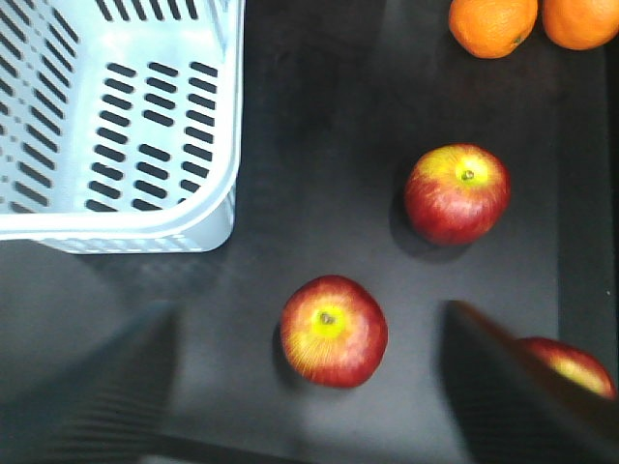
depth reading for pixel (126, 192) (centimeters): 42.3
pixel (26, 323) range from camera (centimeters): 39.0
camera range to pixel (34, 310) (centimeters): 39.4
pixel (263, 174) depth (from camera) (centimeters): 43.1
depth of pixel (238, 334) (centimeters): 38.7
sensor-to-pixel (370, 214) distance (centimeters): 42.0
